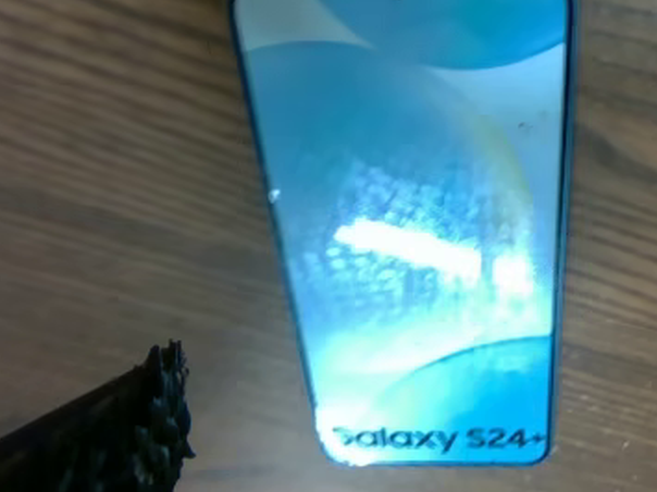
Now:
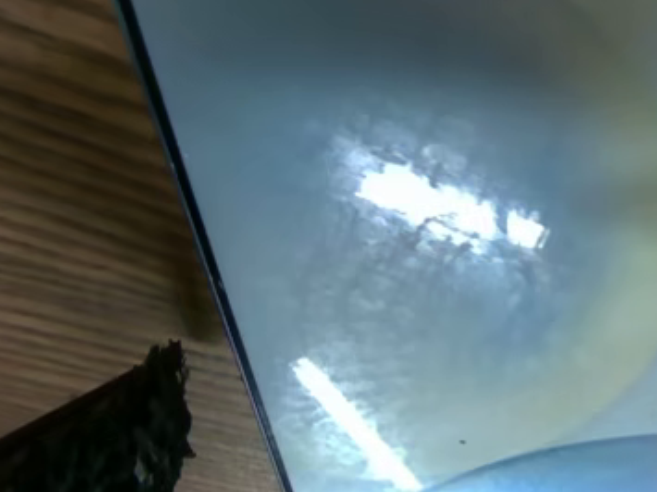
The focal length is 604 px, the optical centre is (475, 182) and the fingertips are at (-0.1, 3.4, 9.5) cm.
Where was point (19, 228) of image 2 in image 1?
[166, 209]
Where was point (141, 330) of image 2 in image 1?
[227, 274]
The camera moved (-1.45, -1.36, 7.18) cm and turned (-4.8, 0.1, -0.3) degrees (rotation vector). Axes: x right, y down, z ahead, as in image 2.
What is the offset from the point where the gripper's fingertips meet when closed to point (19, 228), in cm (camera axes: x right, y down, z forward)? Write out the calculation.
Match in image 1: (166, 209)
Lens distortion: small
Without the rotation = (166, 209) rotated by (4.8, -0.1, 0.3) degrees = (165, 157)
Parallax in x = 165 - 19 = 146 px
Pixels from centre = 165 - 475 = -310 px
Depth = (focal length * move right - pixels from centre * move ahead) / parallax = (604 * (-1.45) - (-310) * 7.18) / 146 = (-875.8 - (-2225.8)) / 146 = 1350 / 146 = 9.2 cm
Right of the camera = (x - centre x) * depth / focal length = (19 - 475) * 9.2 / 604 = -6.9 cm
Down from the camera = (y - centre y) * depth / focal length = (228 - 182) * 9.2 / 604 = 0.7 cm
From the fingertips = (right, down, depth) - fingertips = (-6.9, 0.7, 9.2) - (-0.1, 3.4, 9.5) = (-6.8, -2.7, -0.3) cm
Between the fingers? no
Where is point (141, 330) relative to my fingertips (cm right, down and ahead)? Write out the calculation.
Match in image 1: (227, 274)
Lens distortion: small
Without the rotation = (227, 274) rotated by (4.8, -0.1, 0.3) degrees = (228, 222)
Parallax in y = 222 - 330 = -108 px
Pixels from centre = 222 - 182 = 40 px
Depth = (focal length * move down - pixels from centre * move ahead) / parallax = (604 * (-1.36) - 40 * 7.18) / (-108) = (-821.44 - 287.2) / (-108) = -1108.64 / (-108) = 10.3 cm
Right of the camera = (x - centre x) * depth / focal length = (141 - 475) * 10.3 / 604 = -5.7 cm
Down from the camera = (y - centre y) * depth / focal length = (330 - 182) * 10.3 / 604 = 2.5 cm
From the fingertips = (right, down, depth) - fingertips = (-5.7, 2.5, 10.3) - (-0.1, 3.4, 9.5) = (-5.6, -0.9, 0.8) cm
Between the fingers? no
